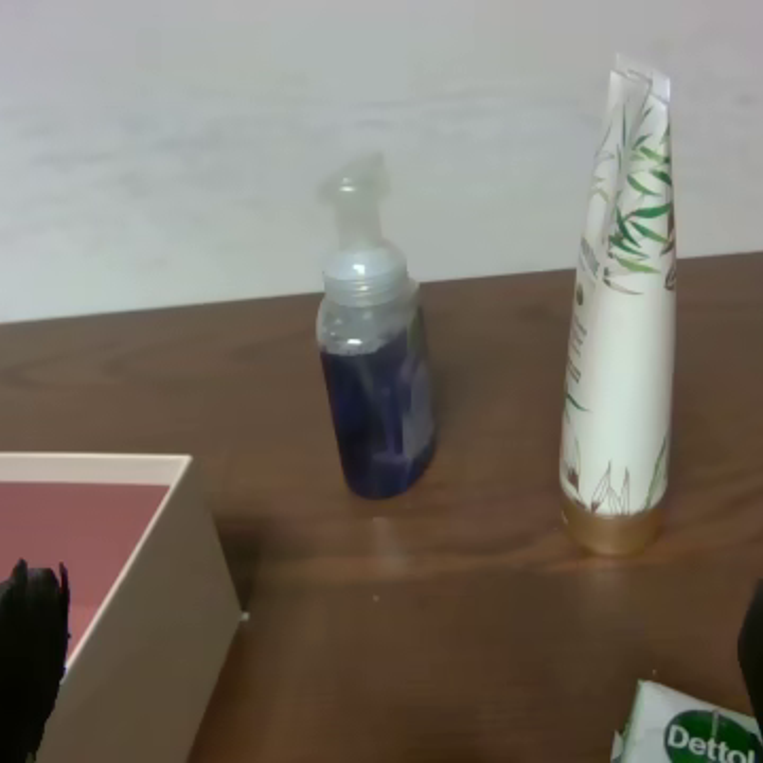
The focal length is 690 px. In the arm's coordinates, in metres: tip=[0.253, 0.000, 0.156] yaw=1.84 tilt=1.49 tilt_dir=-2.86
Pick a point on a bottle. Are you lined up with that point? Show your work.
Bottle: pixel (376, 361)
Spot straight below the gripper: below the picture
Error right in the picture ≈ -0.024 m
Error up in the picture ≈ 0.228 m
Picture right, in the arm's axes = (cos(yaw), sin(yaw)) = (cos(1.84), sin(1.84)) = (-0.266, 0.964)
Picture up, in the arm's axes = (-sin(yaw), cos(yaw)) = (-0.964, -0.266)
Move = error right × picture right + error up × picture up = -0.024 × (-0.266, 0.964) + 0.228 × (-0.964, -0.266) = (-0.213, -0.084) m
Goal = tip + move = (0.253, 0.000) + (-0.213, -0.084) = (0.040, -0.084) m
Length of the move = √((-0.213)² + (-0.084)²) = 0.229 m
Lined up (within 0.02 m)? 0.229 ≥ 0.02, so no
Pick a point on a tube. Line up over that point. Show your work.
Tube: pixel (619, 318)
Spot straight below the gripper: below the picture
Error right in the picture ≈ 0.077 m
Error up in the picture ≈ 0.174 m
Picture right, in the arm's axes = (cos(yaw), sin(yaw)) = (cos(1.84), sin(1.84)) = (-0.266, 0.964)
Picture up, in the arm's axes = (-sin(yaw), cos(yaw)) = (-0.964, -0.266)
Move = error right × picture right + error up × picture up = 0.077 × (-0.266, 0.964) + 0.174 × (-0.964, -0.266) = (-0.188, 0.028) m
Goal = tip + move = (0.253, 0.000) + (-0.188, 0.028) = (0.065, 0.028) m
Length of the move = √((-0.188)² + 0.028²) = 0.190 m
Lined up to begin with (within 0.02 m)? 0.190 ≥ 0.02, so no
